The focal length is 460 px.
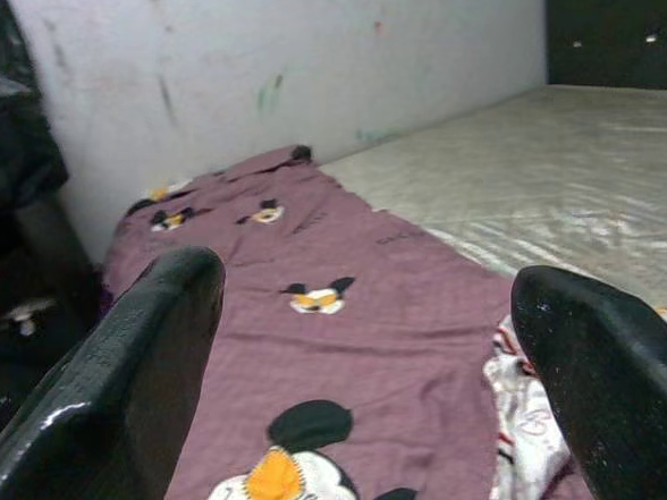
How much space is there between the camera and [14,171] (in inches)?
36.93

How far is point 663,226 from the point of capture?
0.790 m

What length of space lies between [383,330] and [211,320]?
0.604 m

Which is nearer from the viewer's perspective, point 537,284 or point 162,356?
point 162,356

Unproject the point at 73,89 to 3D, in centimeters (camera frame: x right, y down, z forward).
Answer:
(-70.6, -43.7, 124.7)

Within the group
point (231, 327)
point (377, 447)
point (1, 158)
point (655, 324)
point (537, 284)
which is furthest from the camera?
point (1, 158)

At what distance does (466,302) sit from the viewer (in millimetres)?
683

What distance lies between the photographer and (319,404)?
588mm

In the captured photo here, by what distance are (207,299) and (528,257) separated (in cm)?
79.6

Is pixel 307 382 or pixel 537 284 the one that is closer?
pixel 537 284

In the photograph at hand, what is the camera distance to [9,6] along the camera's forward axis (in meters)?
1.129

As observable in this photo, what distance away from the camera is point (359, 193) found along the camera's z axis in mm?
1262

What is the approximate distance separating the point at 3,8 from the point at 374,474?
1343mm

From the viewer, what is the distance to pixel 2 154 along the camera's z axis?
921 mm

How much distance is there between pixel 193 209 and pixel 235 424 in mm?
819

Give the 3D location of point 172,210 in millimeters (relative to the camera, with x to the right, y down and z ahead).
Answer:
(-451, -112, 1297)

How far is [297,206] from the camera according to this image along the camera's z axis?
1.174m

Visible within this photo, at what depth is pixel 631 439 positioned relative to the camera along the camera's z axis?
0.064m

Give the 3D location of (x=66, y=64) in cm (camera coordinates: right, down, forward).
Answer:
(-71.1, -49.6, 122.4)

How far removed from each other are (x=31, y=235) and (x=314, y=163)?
0.868 metres

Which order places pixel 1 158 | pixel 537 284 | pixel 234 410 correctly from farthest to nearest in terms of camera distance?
pixel 1 158, pixel 234 410, pixel 537 284

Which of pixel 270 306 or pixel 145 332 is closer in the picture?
pixel 145 332
